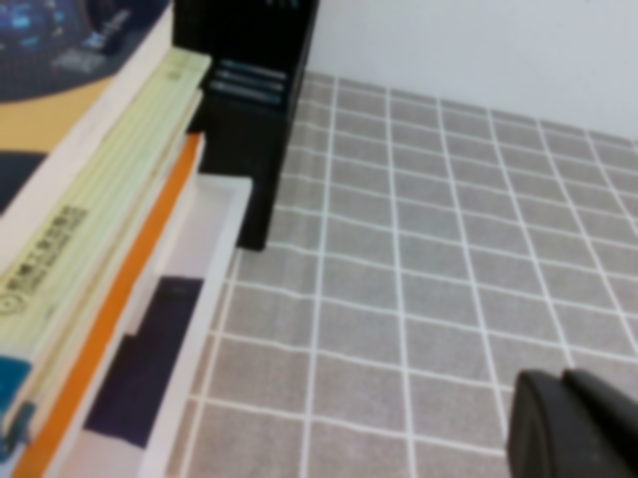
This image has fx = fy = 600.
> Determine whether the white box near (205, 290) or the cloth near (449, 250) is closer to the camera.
the white box
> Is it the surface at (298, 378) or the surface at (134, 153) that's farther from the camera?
the surface at (298, 378)
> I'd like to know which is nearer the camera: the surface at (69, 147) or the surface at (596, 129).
the surface at (69, 147)
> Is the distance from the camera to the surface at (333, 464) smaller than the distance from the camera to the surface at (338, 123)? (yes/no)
yes
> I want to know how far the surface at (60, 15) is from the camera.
9.1 in
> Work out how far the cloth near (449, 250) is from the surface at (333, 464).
7.4 in
